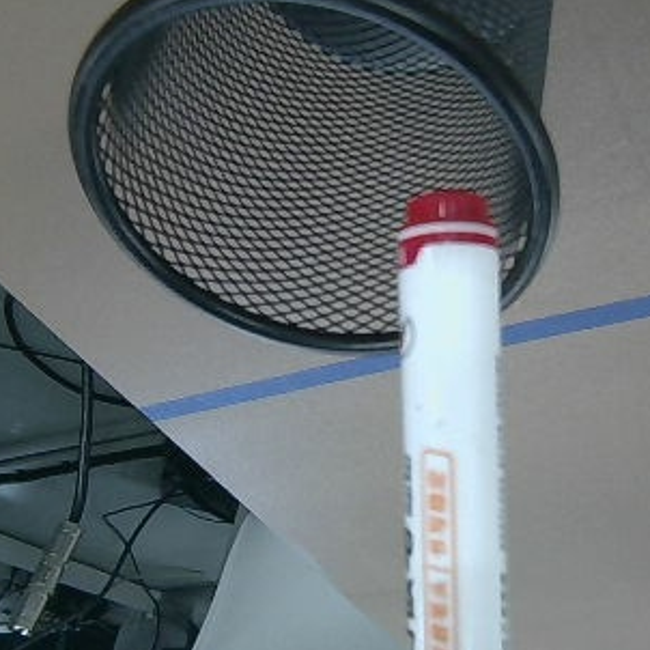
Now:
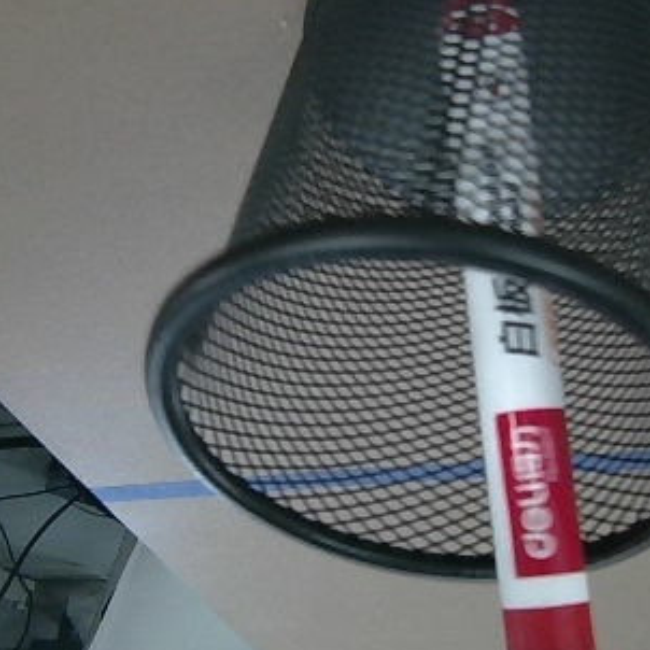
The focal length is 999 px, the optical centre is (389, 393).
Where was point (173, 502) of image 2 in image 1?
[216, 415]
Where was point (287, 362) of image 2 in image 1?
[224, 184]
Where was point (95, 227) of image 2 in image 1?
hidden
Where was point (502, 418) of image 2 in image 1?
moved
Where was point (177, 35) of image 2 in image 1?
out of view
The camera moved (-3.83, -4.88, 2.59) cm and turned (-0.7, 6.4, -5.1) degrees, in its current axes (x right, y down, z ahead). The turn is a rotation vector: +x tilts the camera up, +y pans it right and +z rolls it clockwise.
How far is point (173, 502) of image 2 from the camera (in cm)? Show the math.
Same point in image 1: (216, 415)
Lens distortion: small
Corrected for the turn = (216, 415) rotated by (0.7, -6.4, 5.1) degrees = (98, 382)
Disparity in y = 382 - 502 = -120 px
Pixels from centre = 382 - 393 = -11 px
Depth = (focal length × move down - pixels from centre × move ahead) / disparity = (999 × (-4.88) - (-11) × 2.59) / (-120) = (-4875.12 - (-28.49)) / (-120) = -4846.63 / (-120) = 40.4 cm
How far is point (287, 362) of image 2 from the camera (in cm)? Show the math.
Same point in image 1: (224, 184)
Lens distortion: small
Corrected for the turn = (224, 184) rotated by (0.7, -6.4, 5.1) degrees = (127, 147)
Disparity in y = 147 - 362 = -215 px
Pixels from centre = 147 - 393 = -246 px
Depth = (focal length × move down - pixels from centre × move ahead) / disparity = (999 × (-4.88) - (-246) × 2.59) / (-215) = (-4875.12 - (-637.14)) / (-215) = -4237.98 / (-215) = 19.7 cm
